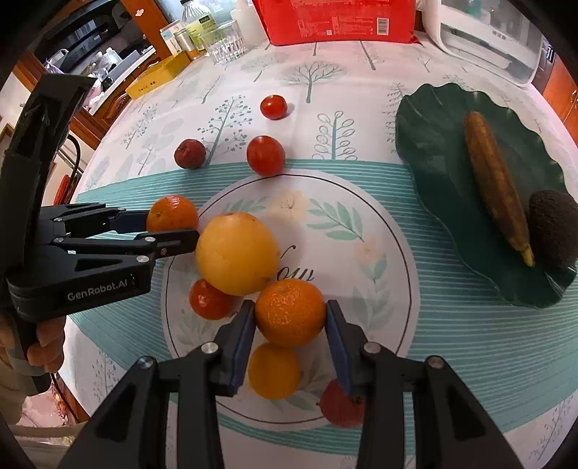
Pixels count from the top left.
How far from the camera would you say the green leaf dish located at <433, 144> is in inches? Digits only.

5.6

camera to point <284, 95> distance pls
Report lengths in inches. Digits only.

8.6

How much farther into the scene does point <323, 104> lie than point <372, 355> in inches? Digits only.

5.1

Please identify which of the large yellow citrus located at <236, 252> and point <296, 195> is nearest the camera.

large yellow citrus located at <236, 252>

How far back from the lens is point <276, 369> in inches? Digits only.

4.3

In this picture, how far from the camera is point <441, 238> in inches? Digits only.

5.2

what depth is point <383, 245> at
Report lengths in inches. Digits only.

5.6

